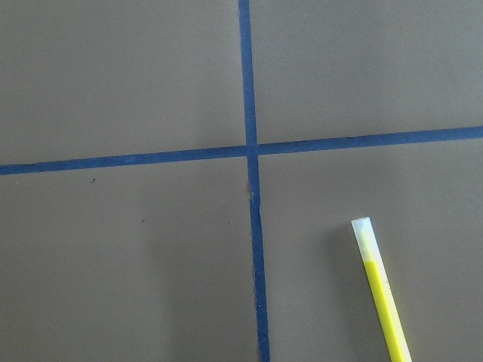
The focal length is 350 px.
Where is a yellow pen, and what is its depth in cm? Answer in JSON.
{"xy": [361, 225], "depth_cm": 30.4}
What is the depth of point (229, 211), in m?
0.328
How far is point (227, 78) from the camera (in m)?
0.332
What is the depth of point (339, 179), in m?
0.315
